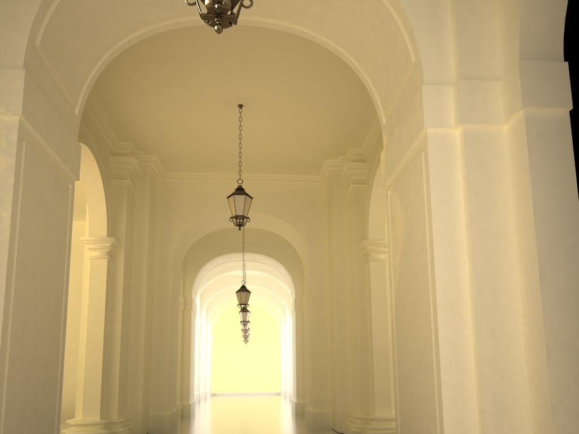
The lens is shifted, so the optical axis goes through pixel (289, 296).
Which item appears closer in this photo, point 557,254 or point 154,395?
point 557,254

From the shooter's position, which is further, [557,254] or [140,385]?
[140,385]

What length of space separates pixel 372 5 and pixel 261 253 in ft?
41.6

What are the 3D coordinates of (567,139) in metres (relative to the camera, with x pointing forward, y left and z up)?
(4.20, -2.36, 1.33)

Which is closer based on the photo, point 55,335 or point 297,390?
point 55,335

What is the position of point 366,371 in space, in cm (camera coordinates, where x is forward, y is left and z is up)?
(1092, -169, -167)

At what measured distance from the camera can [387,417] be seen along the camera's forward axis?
33.7 ft

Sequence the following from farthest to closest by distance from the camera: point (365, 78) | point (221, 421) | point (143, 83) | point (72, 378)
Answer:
point (72, 378) > point (221, 421) > point (143, 83) > point (365, 78)

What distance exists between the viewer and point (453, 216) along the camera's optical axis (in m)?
4.44

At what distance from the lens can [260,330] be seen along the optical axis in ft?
129

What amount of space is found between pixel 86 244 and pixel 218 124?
3894 millimetres

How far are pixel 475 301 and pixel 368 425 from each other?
6608 mm

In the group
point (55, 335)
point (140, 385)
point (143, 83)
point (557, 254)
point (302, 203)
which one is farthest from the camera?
point (302, 203)

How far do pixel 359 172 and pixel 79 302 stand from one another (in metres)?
10.7

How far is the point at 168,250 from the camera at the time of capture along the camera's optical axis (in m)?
12.8

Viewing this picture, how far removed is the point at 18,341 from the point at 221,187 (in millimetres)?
9485

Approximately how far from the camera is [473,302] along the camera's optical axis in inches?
168

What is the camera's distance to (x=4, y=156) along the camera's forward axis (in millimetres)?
4192

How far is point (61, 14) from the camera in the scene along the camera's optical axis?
15.7 feet

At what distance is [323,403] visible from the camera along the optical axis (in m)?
12.5

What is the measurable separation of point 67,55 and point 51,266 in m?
2.19

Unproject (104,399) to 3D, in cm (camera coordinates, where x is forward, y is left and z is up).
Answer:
(1030, 385, -215)

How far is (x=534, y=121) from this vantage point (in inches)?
166
